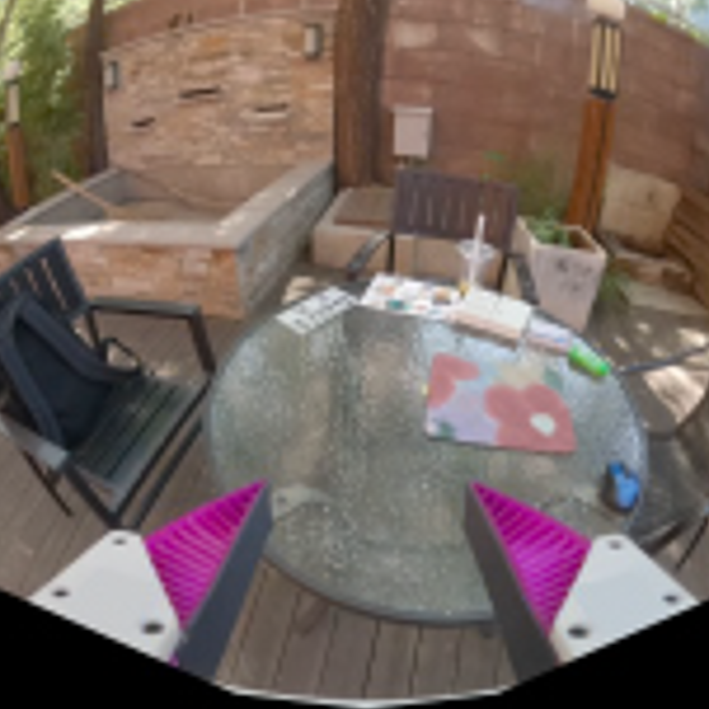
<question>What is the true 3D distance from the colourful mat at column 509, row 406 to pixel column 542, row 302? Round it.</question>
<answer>5 feet.</answer>
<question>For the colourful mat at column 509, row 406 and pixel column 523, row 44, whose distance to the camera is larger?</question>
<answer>Pixel column 523, row 44.</answer>
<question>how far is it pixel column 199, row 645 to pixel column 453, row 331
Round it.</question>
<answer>3 feet.</answer>
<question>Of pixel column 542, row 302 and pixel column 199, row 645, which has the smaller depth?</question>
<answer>Pixel column 199, row 645.</answer>
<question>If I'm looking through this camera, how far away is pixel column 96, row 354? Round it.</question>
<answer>3 feet.</answer>
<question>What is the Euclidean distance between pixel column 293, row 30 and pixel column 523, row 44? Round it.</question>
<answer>6 feet.</answer>
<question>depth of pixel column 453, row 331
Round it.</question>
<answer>3 feet.</answer>
